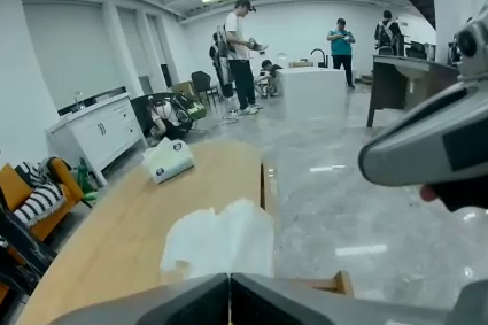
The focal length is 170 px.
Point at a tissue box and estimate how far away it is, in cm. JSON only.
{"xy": [170, 162], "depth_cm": 47.3}
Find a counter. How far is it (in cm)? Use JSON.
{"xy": [323, 84], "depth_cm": 162.2}
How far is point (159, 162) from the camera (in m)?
0.461
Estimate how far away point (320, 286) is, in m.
0.233
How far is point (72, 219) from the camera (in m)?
1.231
